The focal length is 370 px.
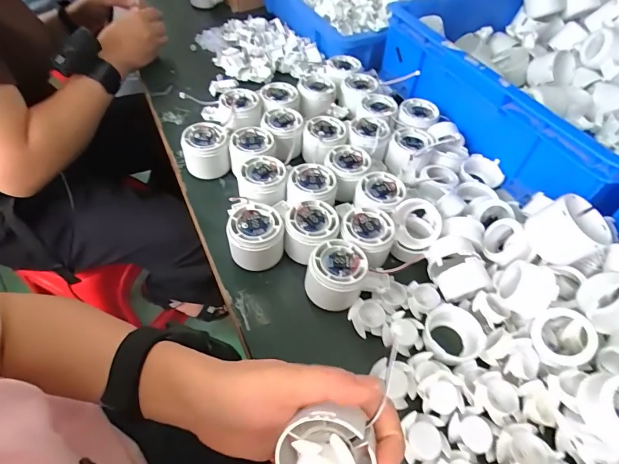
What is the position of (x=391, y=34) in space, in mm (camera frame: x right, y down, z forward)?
(132, -318, 598)

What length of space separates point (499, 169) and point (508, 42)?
12.24 inches

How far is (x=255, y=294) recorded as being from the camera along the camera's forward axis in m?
0.40

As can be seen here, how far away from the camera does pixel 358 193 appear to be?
1.423ft

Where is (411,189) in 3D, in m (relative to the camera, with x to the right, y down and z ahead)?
(0.129, -0.054, 0.471)

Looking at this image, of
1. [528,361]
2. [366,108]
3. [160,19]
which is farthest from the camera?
[160,19]

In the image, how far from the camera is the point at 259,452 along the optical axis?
0.772ft

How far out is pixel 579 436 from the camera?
0.992 feet

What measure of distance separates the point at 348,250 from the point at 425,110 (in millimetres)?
289

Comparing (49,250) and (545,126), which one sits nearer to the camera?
(545,126)

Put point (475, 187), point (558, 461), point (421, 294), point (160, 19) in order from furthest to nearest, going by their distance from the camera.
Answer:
point (160, 19) → point (475, 187) → point (421, 294) → point (558, 461)

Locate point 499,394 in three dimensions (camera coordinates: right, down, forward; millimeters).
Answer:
(166, 142, 324)

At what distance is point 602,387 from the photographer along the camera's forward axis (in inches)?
11.49

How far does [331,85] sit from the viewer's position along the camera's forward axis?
559mm

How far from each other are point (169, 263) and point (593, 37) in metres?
0.80

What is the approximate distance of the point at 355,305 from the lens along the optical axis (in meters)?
0.38

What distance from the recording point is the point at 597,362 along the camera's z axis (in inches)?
13.13

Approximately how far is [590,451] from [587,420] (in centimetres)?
2.5

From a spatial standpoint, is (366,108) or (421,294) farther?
(366,108)

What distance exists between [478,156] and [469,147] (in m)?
0.03

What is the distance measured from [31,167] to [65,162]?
118 millimetres

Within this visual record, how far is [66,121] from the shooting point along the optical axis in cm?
56.1
